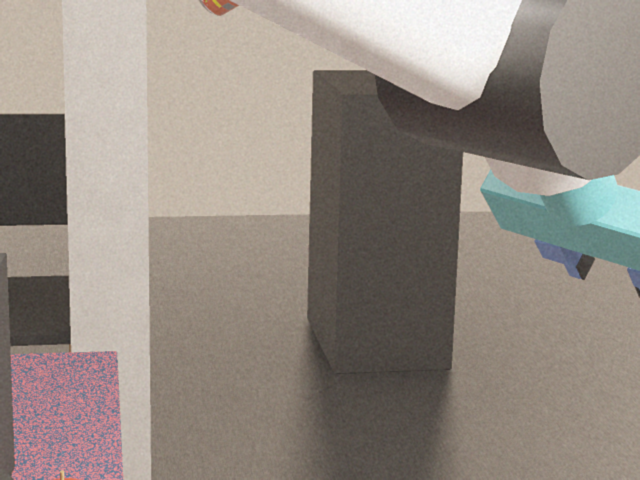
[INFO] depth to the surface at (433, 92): 652 millimetres
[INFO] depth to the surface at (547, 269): 4909 millimetres
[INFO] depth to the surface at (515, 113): 636 millimetres
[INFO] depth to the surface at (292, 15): 598 millimetres
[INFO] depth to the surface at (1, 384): 933 millimetres
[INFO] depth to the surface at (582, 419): 3499 millimetres
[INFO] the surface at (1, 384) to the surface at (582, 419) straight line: 2758 millimetres
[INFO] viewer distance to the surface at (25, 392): 1140 millimetres
